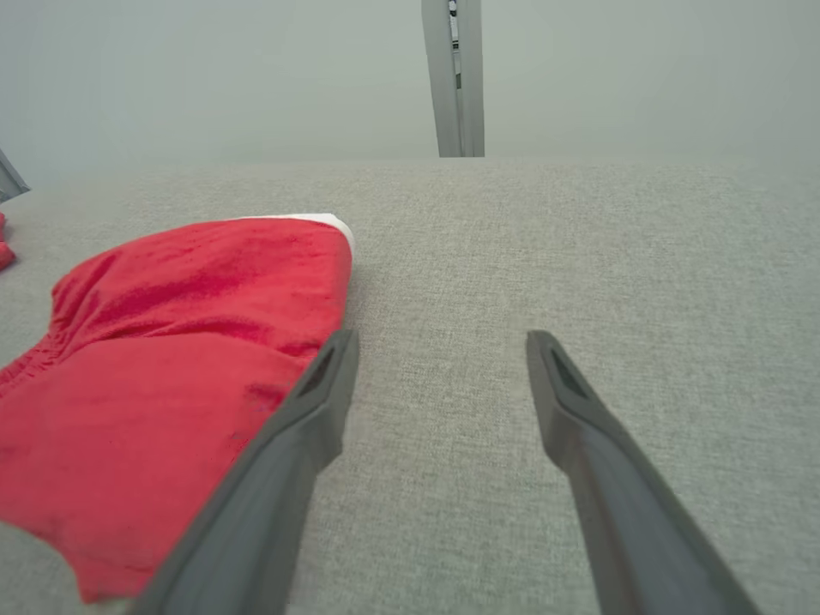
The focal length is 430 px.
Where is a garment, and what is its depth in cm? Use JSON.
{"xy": [86, 447], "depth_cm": 13.9}
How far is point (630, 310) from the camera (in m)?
0.201
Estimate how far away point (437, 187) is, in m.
0.326
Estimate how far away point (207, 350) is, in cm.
15.9
